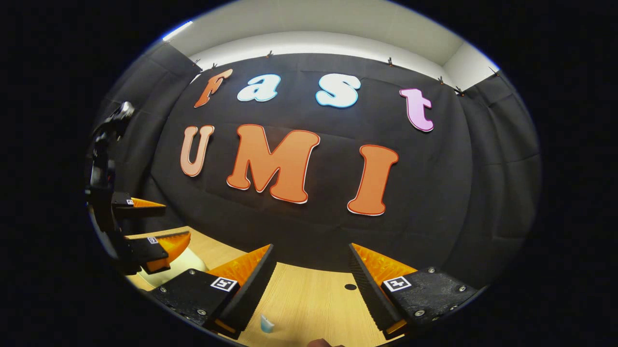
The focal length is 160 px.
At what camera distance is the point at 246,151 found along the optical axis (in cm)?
59.1

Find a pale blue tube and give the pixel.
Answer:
(266, 323)

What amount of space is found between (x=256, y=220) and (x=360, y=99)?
738 millimetres

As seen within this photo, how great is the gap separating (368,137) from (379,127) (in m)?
0.075

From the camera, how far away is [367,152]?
0.554m

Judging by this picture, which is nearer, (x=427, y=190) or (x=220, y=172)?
(x=427, y=190)

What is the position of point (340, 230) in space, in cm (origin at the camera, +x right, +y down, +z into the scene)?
(11.1, 23.5, 56.8)

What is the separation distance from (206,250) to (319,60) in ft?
4.089

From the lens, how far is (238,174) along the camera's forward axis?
59.4cm

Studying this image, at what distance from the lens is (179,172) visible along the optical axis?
2.074ft

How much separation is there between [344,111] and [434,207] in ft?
2.049

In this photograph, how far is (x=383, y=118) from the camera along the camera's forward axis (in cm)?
55.4

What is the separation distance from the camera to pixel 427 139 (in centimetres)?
53.2

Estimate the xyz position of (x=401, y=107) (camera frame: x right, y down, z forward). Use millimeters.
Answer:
(403, -356, 546)

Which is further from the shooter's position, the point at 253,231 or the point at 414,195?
the point at 253,231

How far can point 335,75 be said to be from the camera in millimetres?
588

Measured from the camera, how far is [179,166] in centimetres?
63.3
